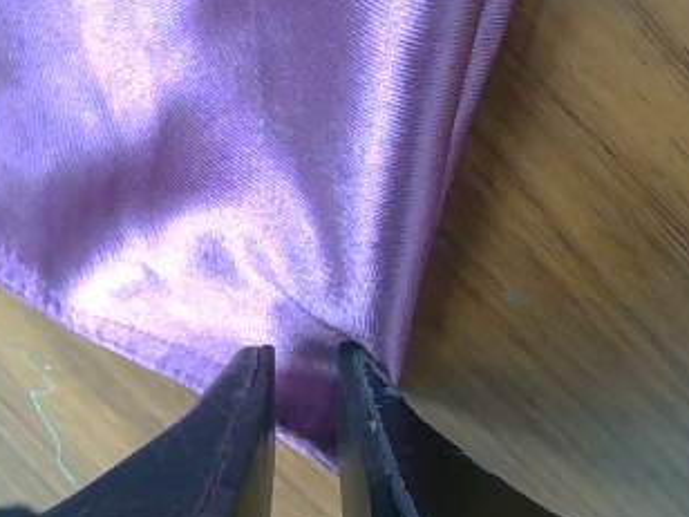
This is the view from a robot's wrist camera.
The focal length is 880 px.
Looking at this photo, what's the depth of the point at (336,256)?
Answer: Approximately 0.135m.
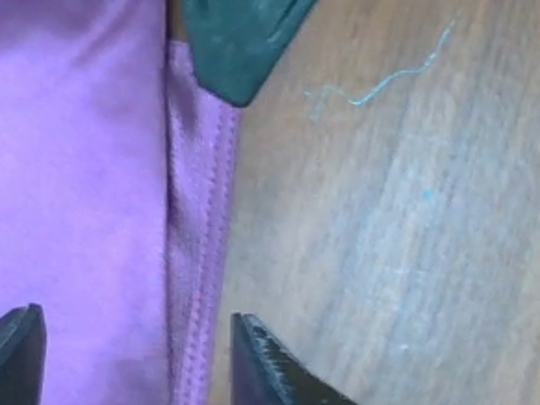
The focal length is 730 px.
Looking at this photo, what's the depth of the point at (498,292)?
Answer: Approximately 0.229m.
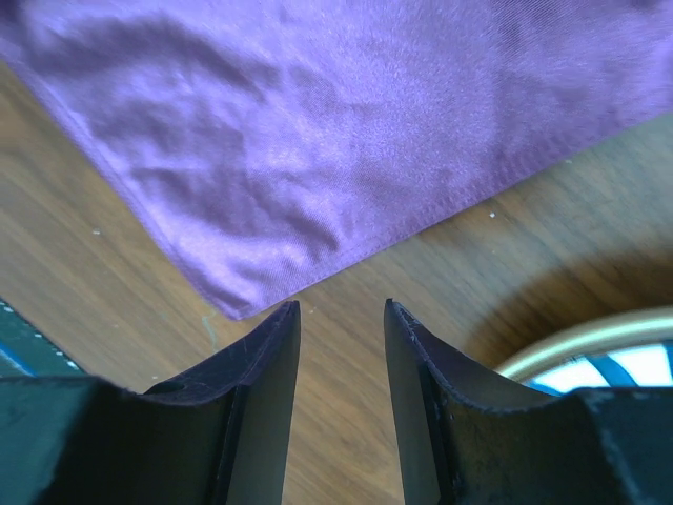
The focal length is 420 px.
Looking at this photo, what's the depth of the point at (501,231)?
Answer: Approximately 0.164m.
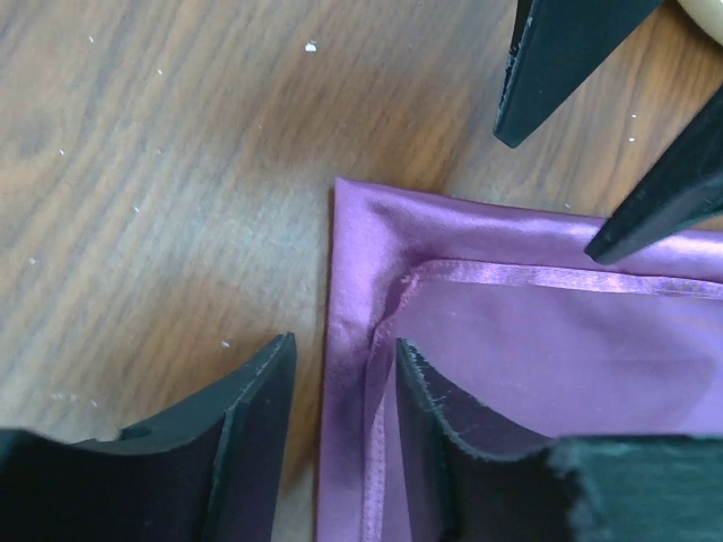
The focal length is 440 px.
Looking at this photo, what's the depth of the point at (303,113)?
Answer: Approximately 0.159m.
